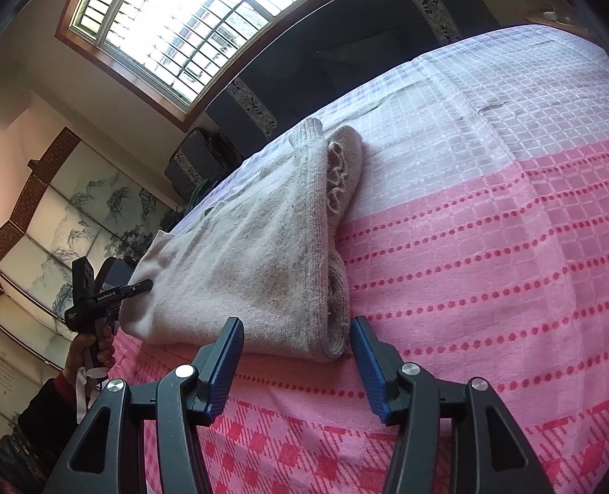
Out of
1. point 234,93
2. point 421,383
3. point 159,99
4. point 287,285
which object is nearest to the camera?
point 421,383

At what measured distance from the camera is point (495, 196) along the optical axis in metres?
0.11

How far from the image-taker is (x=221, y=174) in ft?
5.02

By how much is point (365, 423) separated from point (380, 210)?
0.13m

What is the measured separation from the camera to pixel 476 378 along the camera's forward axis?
63 mm

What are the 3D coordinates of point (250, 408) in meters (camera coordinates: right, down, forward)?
(-0.036, 0.109, 0.139)

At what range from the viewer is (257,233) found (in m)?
0.20

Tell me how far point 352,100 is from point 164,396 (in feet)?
1.33

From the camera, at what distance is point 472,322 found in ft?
0.28

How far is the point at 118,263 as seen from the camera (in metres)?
1.44

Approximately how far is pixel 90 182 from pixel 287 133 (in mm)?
2165

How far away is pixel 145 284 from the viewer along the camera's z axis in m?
0.36

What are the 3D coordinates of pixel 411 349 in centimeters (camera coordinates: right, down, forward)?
(5.0, 4.7, 10.0)

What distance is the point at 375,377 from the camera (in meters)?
0.08

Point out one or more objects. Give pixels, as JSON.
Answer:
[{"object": "barred window", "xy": [185, 38]}, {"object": "painted folding screen", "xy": [56, 219]}]

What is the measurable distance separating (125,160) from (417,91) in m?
2.40

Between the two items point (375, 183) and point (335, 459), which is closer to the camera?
point (335, 459)

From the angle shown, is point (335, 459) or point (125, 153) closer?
point (335, 459)
